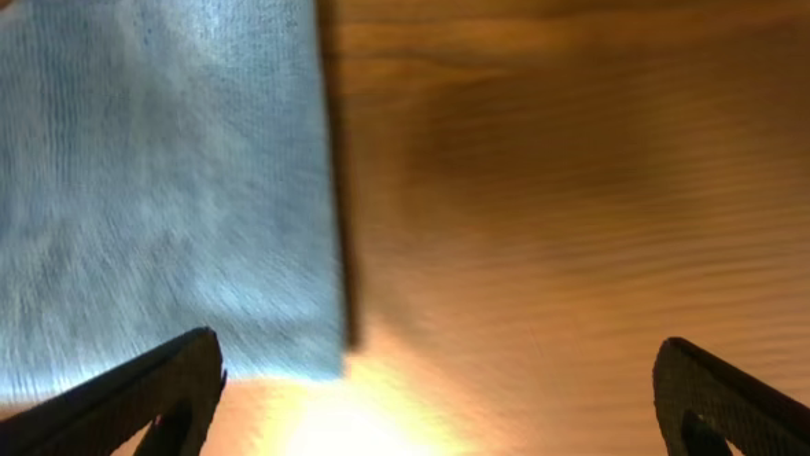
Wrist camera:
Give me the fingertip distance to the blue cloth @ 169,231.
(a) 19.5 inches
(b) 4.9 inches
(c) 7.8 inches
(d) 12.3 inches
b
